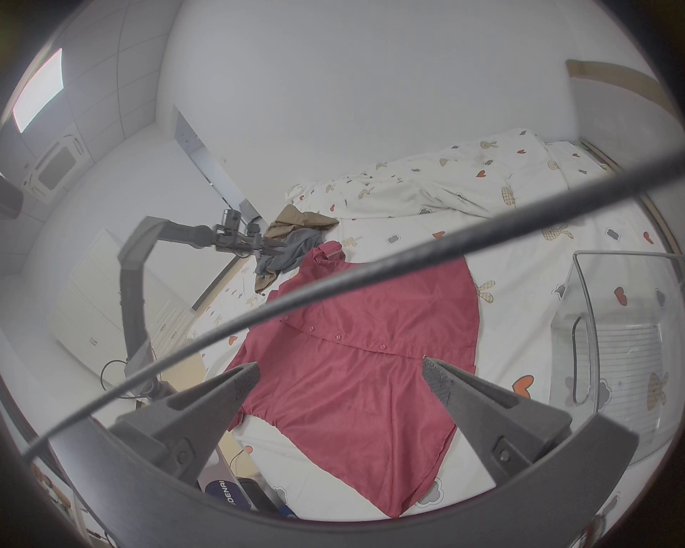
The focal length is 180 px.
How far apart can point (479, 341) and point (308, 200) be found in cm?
123.4

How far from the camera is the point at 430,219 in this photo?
540mm

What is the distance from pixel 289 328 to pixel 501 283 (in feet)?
1.71

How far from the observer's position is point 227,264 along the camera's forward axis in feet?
9.23

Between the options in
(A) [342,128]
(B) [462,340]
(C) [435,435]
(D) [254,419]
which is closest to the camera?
(C) [435,435]

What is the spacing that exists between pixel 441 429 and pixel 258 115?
6.611 ft

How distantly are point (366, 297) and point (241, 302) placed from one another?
2.199 ft

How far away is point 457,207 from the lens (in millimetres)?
476

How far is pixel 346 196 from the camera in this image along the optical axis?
0.93 metres

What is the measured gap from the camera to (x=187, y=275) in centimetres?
236.3

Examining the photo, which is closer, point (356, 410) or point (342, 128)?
point (356, 410)

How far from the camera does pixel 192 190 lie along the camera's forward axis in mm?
2467

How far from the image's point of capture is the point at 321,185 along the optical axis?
122.6 cm

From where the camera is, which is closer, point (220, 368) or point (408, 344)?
point (408, 344)

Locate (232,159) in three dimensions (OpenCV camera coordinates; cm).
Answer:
(-127.5, -132.8, 173.7)

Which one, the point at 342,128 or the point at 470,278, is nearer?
the point at 470,278

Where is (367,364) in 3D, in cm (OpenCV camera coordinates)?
(4.8, 17.1, 32.6)

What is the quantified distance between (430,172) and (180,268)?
10.851ft

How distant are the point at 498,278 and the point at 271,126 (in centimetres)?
176.6

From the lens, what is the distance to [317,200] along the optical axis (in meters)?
1.15

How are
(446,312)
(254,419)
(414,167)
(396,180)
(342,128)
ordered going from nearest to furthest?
(446,312)
(254,419)
(396,180)
(414,167)
(342,128)

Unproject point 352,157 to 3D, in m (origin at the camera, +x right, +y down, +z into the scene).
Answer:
(0.067, -0.776, 1.106)

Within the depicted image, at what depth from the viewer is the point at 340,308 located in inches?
17.63
